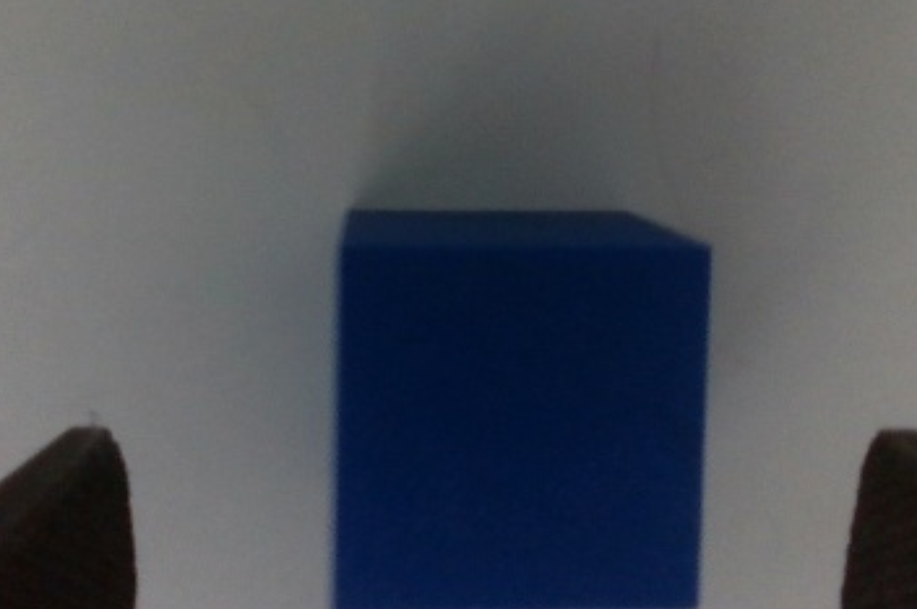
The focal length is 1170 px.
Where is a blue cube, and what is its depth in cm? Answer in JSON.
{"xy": [522, 409], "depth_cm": 15.0}
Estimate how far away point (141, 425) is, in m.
0.20
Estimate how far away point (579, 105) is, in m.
0.20
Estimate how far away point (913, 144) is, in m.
0.20
